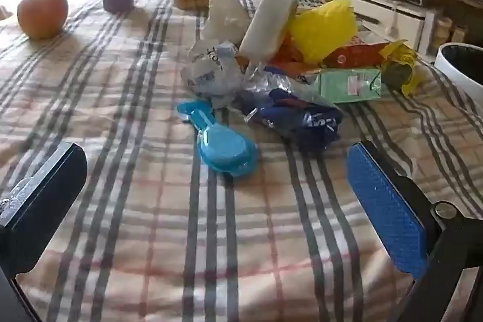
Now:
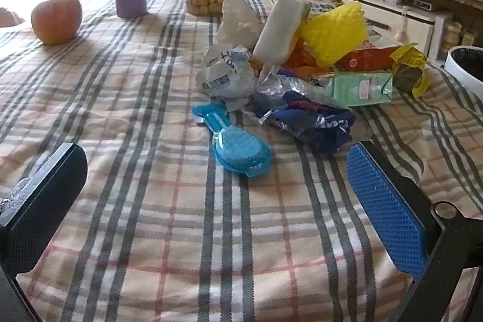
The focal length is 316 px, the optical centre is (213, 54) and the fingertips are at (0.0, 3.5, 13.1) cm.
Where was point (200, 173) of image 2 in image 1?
[185, 173]
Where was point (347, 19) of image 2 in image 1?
[335, 15]
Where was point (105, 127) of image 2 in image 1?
[89, 125]
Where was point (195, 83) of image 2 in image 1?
[180, 79]
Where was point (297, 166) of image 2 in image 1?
[283, 166]
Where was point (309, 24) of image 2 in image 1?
[298, 19]
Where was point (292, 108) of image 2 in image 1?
[279, 106]
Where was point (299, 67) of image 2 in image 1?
[286, 64]
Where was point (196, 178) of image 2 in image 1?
[181, 177]
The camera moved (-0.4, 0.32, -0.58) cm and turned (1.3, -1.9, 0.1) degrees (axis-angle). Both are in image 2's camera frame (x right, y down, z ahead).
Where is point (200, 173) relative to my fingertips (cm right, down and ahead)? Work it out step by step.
Match in image 1: (185, 173)
Lens distortion: small
With the camera's turn undone = (185, 173) rotated by (-1.3, 1.9, -0.1) degrees = (196, 181)
Shift in y = 181 - 173 = 8 px, too small to triangulate
Depth ≈ 24.0 cm
Right of the camera ≈ -1.1 cm
Down from the camera ≈ 9.5 cm
From the fingertips = (right, down, depth) - fingertips = (-1.1, 9.5, 24.0) - (0.0, 3.5, 13.1) = (-1.1, 6.0, 10.9) cm
Between the fingers? no
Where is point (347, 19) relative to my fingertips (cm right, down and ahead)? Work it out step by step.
Match in image 1: (335, 15)
Lens distortion: small
With the camera's turn undone = (335, 15) rotated by (-1.3, 1.9, -0.1) degrees = (347, 22)
Shift in y = 22 - 19 = 3 px, too small to triangulate
Depth ≈ 31.4 cm
Right of the camera ≈ 14.2 cm
Down from the camera ≈ -3.7 cm
From the fingertips = (right, down, depth) - fingertips = (14.2, -3.7, 31.4) - (0.0, 3.5, 13.1) = (14.2, -7.2, 18.3) cm
Between the fingers? no
